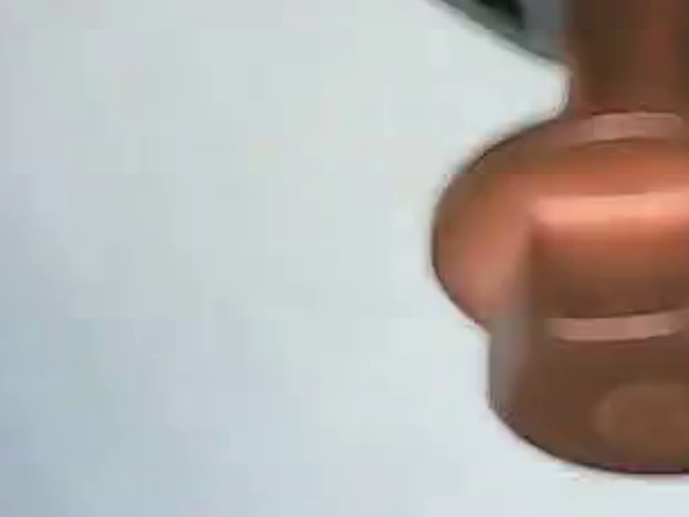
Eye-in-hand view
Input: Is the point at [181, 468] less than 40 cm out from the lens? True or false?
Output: true
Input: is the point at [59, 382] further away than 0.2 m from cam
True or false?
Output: true
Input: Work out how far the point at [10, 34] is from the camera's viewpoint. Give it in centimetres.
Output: I'd estimate 28.4 cm.
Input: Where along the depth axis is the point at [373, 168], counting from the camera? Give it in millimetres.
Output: It's about 273 mm away.
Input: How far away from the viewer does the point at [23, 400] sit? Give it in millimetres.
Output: The depth is 300 mm.
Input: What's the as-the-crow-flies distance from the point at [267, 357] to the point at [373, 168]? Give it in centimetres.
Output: About 6.1 cm apart.
